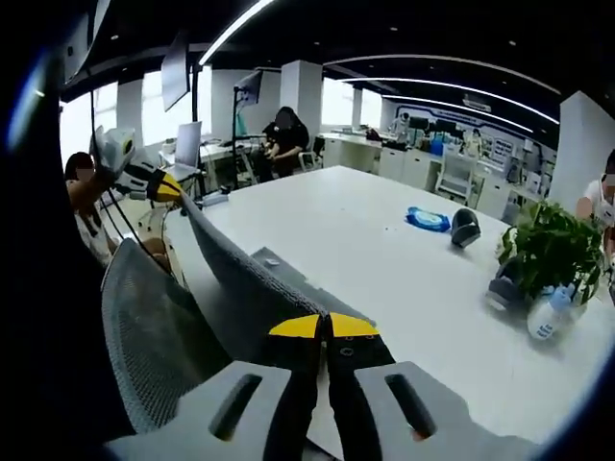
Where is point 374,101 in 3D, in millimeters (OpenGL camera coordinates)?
(1920, 4262, -5995)

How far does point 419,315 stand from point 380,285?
0.384 feet

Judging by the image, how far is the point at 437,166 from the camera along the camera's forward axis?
2465 millimetres

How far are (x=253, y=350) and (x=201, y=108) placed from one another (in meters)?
4.910

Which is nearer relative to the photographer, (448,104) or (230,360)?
(230,360)

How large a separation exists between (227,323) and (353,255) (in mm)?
352

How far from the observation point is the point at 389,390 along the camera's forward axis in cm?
4.2

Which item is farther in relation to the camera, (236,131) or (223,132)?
(223,132)

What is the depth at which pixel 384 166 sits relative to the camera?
2.883 meters

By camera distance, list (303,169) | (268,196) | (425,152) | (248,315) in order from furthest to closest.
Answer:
(425,152) → (303,169) → (268,196) → (248,315)

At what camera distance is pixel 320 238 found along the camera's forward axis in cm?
59.9

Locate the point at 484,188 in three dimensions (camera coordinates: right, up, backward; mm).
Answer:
(2130, 445, -1945)

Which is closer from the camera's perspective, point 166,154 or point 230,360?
point 230,360

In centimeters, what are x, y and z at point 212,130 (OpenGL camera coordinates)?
(-245.3, 215.0, -386.7)

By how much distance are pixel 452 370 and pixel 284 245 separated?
20.08 inches

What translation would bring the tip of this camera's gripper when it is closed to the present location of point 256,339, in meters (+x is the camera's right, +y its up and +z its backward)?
(-0.122, -0.149, -0.175)

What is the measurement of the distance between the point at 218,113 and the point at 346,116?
3.770m

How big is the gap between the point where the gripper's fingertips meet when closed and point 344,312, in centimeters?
27.1

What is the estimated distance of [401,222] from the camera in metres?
0.716

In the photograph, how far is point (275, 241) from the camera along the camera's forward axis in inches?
22.57

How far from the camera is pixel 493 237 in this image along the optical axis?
63.2 centimetres

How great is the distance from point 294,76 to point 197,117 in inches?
157.75

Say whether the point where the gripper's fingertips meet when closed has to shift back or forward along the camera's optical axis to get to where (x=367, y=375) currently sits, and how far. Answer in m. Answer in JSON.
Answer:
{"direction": "back", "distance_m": 0.078}

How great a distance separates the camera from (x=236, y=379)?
46 mm

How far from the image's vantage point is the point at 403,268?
48.8cm

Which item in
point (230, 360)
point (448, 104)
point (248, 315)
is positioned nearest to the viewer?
point (230, 360)

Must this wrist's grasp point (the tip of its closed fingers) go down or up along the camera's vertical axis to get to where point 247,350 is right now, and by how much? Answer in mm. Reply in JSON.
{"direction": "down", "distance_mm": 161}
